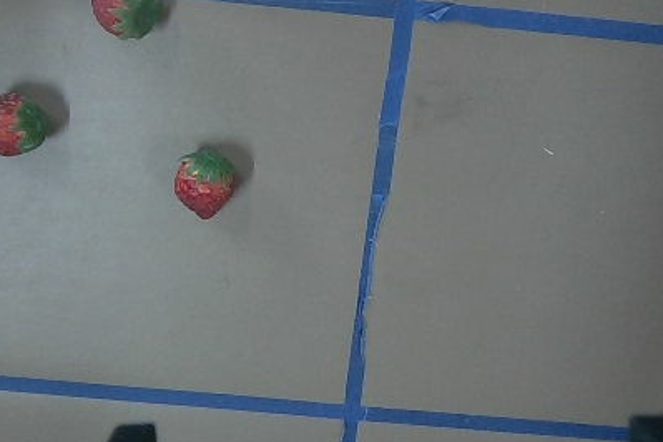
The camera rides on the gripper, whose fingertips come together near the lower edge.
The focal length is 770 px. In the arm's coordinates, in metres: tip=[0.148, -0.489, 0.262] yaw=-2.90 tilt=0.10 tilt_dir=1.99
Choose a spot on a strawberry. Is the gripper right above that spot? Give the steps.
Strawberry: pixel (206, 173)
Going straight down, the gripper lands at: (348, 172)
Offset right in the image ≈ -0.073 m
Offset up in the image ≈ 0.007 m
Image right, in the arm's axes = (cos(yaw), sin(yaw)) = (cos(-2.90), sin(-2.90)) = (-0.971, -0.239)
Image up, in the arm's axes = (-sin(yaw), cos(yaw)) = (0.239, -0.971)
Move = offset right × image right + offset up × image up = -0.073 × (-0.971, -0.239) + 0.007 × (0.239, -0.971) = (0.073, 0.011) m
New position = tip + move = (0.148, -0.489) + (0.073, 0.011) = (0.221, -0.478) m
Length of the move = √(0.073² + 0.011²) = 0.074 m
Lined up (within 0.02 m)? 0.074 ≥ 0.02, so no
